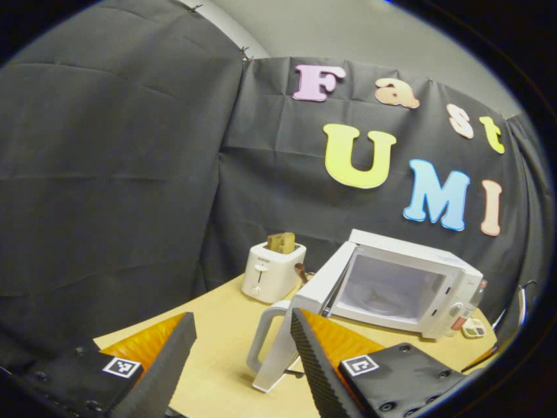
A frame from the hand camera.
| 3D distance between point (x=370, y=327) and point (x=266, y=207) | 740 millimeters |
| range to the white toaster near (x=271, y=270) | 573 millimeters |
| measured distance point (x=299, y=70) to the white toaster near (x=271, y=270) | 1228 millimeters |
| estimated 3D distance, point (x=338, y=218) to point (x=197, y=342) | 801 millimeters |
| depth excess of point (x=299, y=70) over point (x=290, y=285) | 328 millimeters |
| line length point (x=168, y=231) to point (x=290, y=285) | 558 millimeters |
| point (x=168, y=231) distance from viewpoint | 784 millimeters |
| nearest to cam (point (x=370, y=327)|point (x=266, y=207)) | Point (x=370, y=327) |
